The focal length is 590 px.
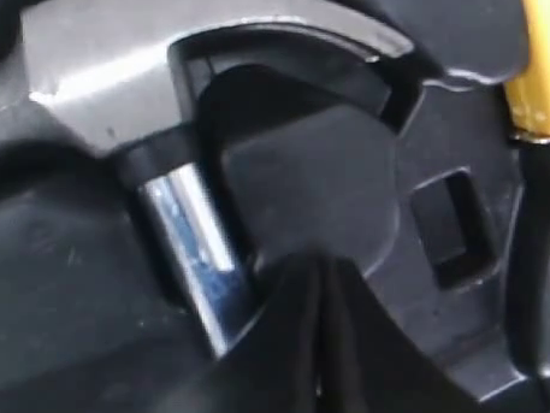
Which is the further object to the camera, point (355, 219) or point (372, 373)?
point (355, 219)

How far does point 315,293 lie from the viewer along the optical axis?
0.101 m

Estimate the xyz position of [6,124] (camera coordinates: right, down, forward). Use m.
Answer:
(-0.048, -0.015, 0.109)

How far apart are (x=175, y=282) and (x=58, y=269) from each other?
0.022 m

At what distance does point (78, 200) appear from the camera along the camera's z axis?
0.115m

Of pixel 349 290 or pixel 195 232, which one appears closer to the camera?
pixel 349 290

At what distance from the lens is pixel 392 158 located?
0.430ft

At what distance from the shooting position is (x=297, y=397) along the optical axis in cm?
7.0

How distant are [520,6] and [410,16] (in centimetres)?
2.6

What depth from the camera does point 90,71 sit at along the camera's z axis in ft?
0.355

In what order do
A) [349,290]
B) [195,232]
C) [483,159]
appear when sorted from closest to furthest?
[349,290] → [195,232] → [483,159]

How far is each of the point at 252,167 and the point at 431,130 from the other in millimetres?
47

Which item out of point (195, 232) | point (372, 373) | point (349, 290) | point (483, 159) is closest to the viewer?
point (372, 373)

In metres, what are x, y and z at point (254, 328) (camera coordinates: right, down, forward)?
(-0.003, 0.018, 0.089)

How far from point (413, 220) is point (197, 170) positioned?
0.055m

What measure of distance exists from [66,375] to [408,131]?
8.9 centimetres

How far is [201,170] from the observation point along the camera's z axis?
0.121m

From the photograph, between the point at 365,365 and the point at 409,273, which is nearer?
the point at 365,365

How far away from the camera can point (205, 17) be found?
4.37 inches

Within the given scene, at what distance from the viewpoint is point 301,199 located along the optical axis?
127 millimetres

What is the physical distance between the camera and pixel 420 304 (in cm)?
14.6

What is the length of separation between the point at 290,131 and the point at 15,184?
53 mm

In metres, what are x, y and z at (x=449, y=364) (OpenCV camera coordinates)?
(0.043, 0.039, 0.150)
